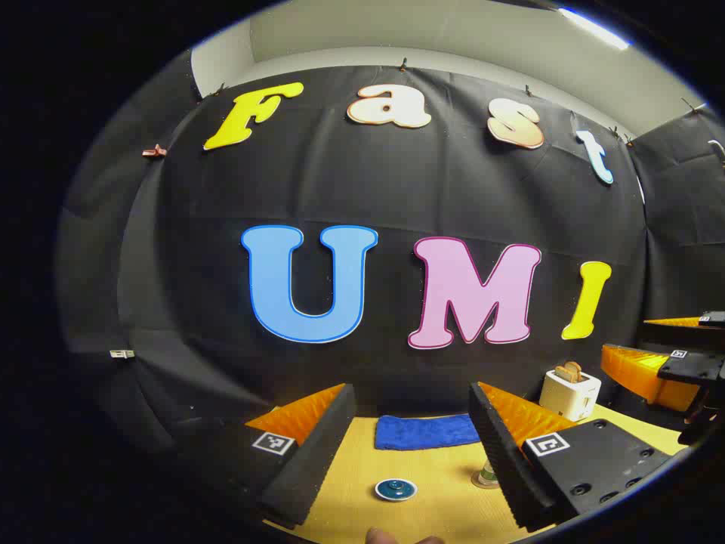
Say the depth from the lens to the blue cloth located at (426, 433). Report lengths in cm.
Around 53.0 cm.

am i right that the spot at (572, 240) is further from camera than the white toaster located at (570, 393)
Yes.

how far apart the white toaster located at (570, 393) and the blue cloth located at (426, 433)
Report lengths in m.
Around 0.443 m.

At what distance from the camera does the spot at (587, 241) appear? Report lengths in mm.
Around 489 mm.

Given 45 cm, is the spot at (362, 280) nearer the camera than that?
No.

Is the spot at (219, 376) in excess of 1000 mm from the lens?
No.

